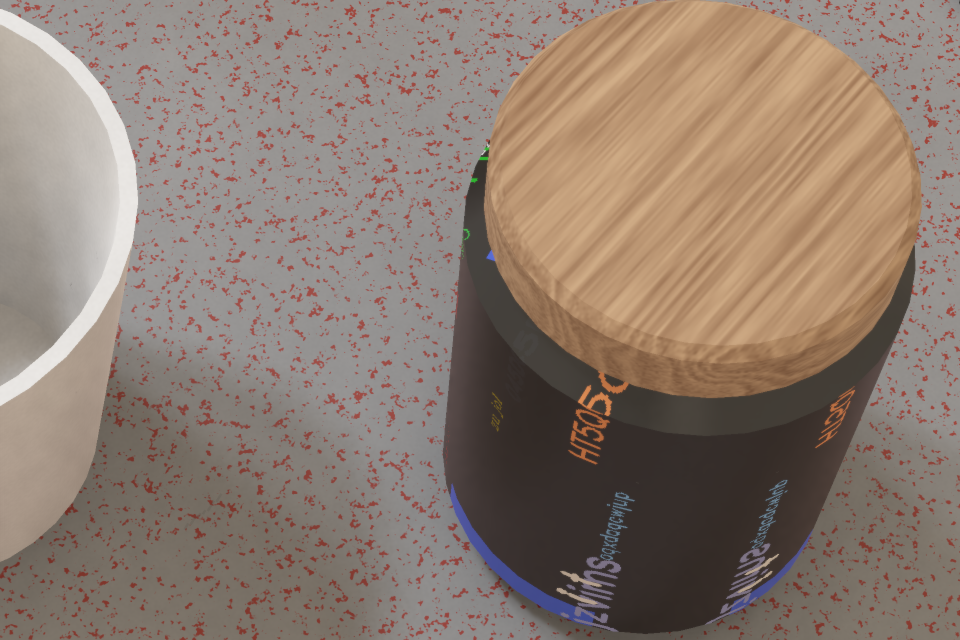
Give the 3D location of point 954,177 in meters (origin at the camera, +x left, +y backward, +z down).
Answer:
(-0.102, -0.492, -0.031)

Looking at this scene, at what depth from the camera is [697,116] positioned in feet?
1.196

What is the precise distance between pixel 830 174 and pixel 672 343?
0.041m

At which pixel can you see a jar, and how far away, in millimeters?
(672, 309), 346 millimeters

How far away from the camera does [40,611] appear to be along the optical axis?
43.1 cm

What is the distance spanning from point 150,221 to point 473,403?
110 mm

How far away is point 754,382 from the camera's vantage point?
351mm

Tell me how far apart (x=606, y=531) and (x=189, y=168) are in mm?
140

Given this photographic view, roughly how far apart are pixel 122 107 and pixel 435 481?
110mm

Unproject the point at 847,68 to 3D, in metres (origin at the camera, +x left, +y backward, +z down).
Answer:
(-0.060, -0.371, -0.041)

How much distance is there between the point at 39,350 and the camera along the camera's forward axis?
45.4 cm

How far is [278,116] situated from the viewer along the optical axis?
490 millimetres

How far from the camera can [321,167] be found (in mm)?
484

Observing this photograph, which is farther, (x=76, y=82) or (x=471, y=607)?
(x=471, y=607)

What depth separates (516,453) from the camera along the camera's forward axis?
1.276 ft

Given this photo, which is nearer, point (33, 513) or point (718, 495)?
point (718, 495)

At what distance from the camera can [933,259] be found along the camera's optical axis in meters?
0.481

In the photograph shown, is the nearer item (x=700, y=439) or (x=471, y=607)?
(x=700, y=439)
